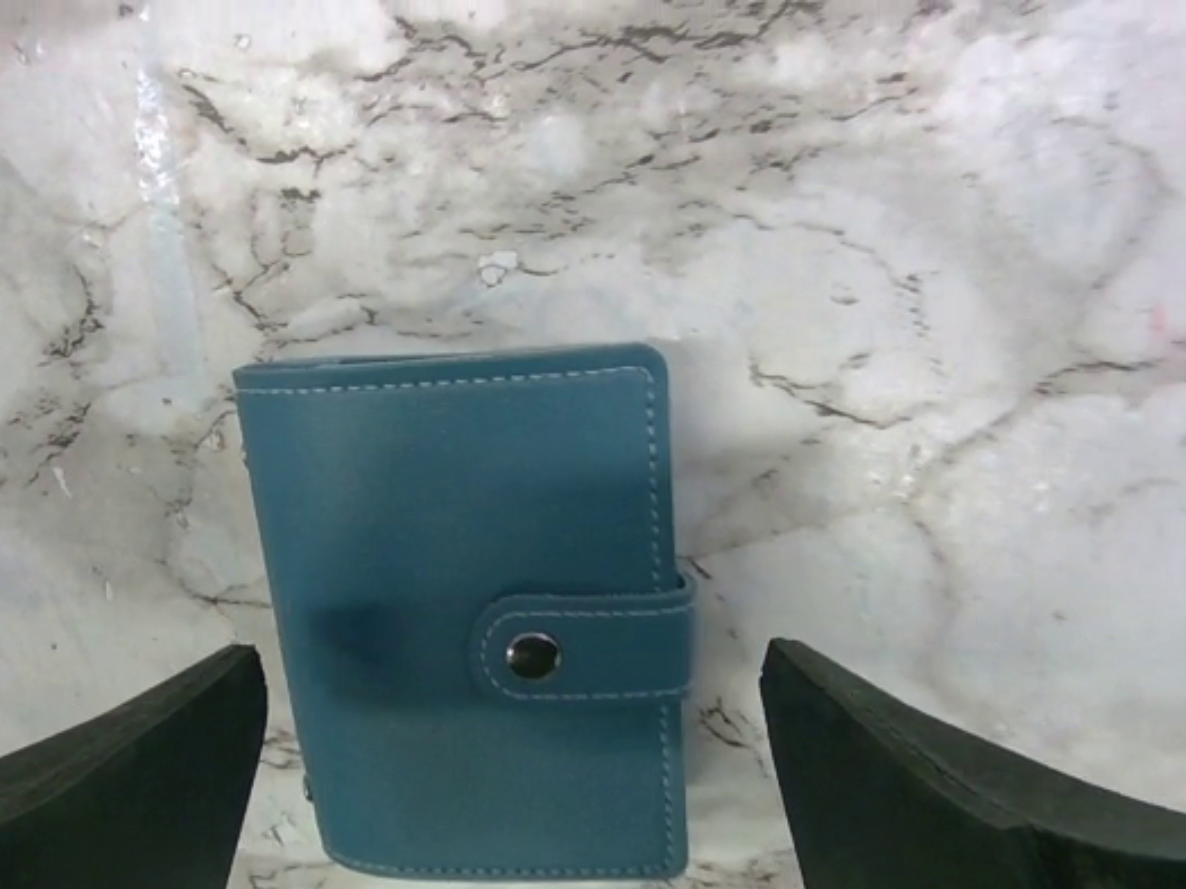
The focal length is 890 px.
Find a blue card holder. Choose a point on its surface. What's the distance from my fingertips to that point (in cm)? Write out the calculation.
Where the fingertips would meet: at (510, 665), depth ~ 14.9 cm
Blue card holder: at (483, 598), depth ~ 15.5 cm
Ahead = object depth - fingertip depth = 15.5 - 14.9 = 0.6 cm
Right of the fingertips ~ -0.5 cm
Down from the fingertips ~ -1.1 cm
Total distance = sqrt(ahead**2 + right**2 + down**2) = sqrt(0.6**2 + (-0.5)**2 + (-1.1)**2) = 1.3 cm
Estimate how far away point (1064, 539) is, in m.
0.164
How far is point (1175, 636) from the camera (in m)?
0.168
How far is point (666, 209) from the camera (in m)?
0.152
